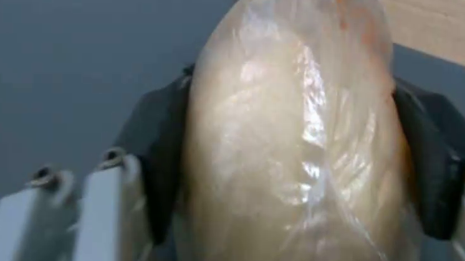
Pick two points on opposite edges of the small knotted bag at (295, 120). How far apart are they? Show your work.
True size ≈ 7.0 cm
Endpoints: (185, 133), (396, 110)
Size in pixels = √((396 - 185)² + (133 - 110)²) = 212 px
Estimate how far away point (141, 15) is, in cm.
17.4
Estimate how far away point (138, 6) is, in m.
0.179
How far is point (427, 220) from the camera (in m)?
0.087
